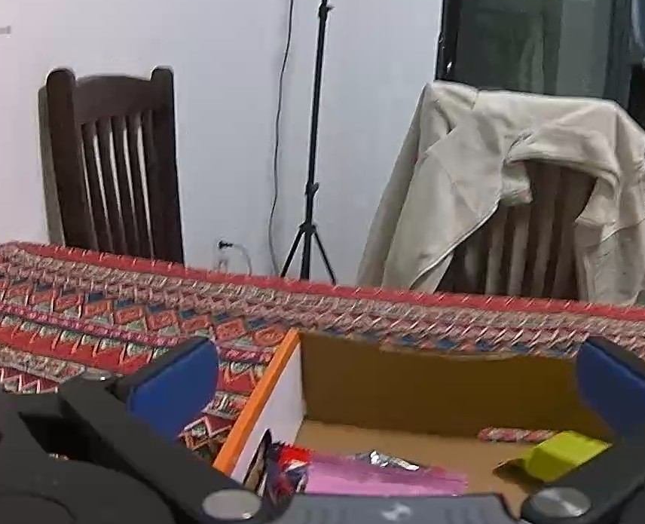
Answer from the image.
Input: Work out how far the spot at pixel (x=544, y=403) is from the camera's viewpoint.
Output: 36.1 cm.
Input: Depth to the spot at pixel (x=475, y=239), please.
Output: Its depth is about 117.1 cm.
Input: Give me the difference in range between the spot at pixel (x=451, y=157) and the spot at pixel (x=64, y=368), the first being farther.
Output: It's 66.9 cm farther away.
